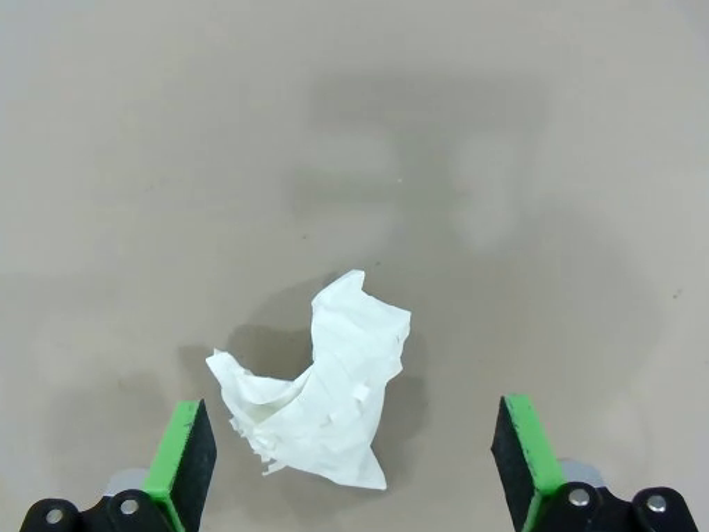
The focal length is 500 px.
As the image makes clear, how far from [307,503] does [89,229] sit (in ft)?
0.45

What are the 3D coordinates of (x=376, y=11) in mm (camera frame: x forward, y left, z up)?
(156, -7, 86)

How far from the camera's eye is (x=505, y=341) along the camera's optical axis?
168 mm

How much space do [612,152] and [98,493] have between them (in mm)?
258

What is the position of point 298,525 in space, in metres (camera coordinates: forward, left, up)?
(0.189, 0.023, -0.107)

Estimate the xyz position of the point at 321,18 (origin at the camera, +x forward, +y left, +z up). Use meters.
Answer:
(0.158, 0.011, 0.084)

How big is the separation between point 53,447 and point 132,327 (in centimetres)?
8.5

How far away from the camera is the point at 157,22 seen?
16.4 cm

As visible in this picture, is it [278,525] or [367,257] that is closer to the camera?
[367,257]

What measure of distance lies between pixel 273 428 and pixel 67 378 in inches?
4.69

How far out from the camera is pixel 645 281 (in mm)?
159

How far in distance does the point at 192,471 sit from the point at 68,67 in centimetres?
16.2

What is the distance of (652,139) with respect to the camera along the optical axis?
15.1cm

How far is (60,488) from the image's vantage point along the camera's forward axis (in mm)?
203

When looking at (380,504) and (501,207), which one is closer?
(501,207)

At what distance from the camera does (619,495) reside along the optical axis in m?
0.17

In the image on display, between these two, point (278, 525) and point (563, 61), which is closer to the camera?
point (563, 61)

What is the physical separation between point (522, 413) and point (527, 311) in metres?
0.05

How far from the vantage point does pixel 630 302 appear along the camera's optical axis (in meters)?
0.16

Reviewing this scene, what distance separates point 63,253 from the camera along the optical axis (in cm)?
18.2

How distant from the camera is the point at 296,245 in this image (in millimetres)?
171
